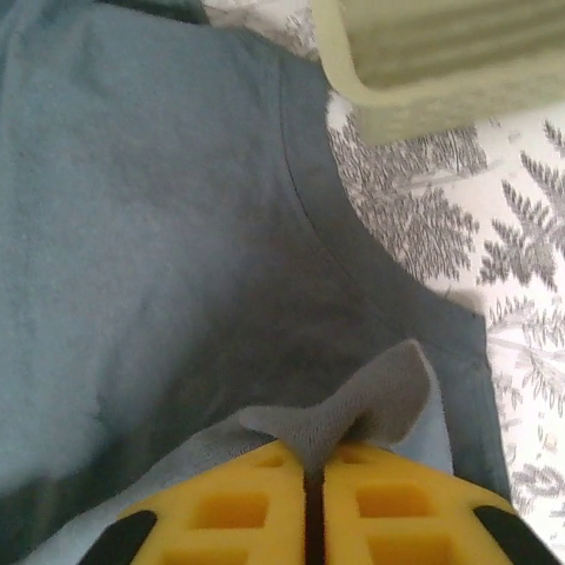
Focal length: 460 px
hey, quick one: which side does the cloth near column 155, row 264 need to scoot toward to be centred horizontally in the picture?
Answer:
Right
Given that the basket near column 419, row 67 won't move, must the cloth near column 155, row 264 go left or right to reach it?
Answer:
Right
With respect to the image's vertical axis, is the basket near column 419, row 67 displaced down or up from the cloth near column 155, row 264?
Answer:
Up
